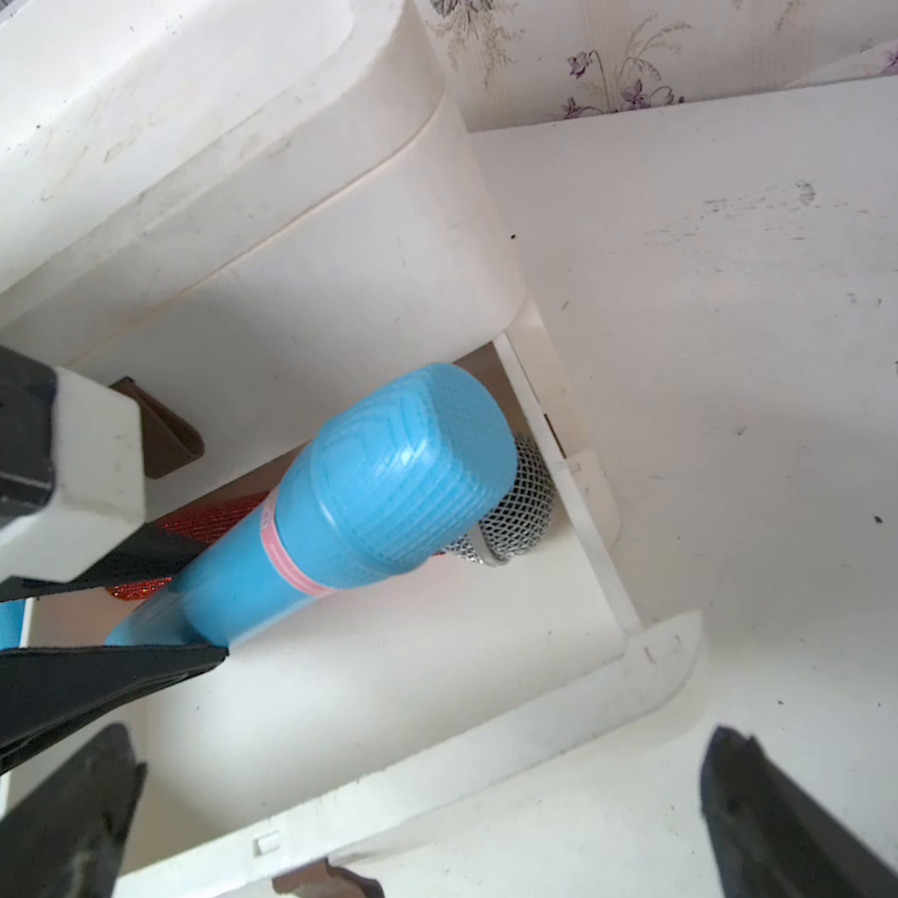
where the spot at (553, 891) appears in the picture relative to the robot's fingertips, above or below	Below
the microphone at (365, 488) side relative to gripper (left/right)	Left
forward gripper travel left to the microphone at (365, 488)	2.2 inches
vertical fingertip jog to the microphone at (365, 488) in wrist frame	0.5 inches up
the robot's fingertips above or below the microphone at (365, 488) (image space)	Below
